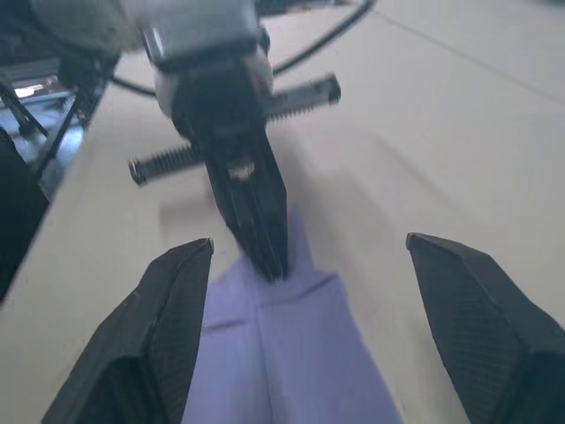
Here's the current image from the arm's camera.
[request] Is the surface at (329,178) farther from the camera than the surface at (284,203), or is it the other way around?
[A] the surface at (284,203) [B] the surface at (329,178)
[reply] [B] the surface at (329,178)
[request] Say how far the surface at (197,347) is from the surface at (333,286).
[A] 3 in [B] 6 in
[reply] [A] 3 in
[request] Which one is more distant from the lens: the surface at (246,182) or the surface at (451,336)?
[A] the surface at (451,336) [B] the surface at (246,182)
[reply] [B] the surface at (246,182)
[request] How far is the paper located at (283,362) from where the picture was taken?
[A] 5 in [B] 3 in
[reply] [A] 5 in
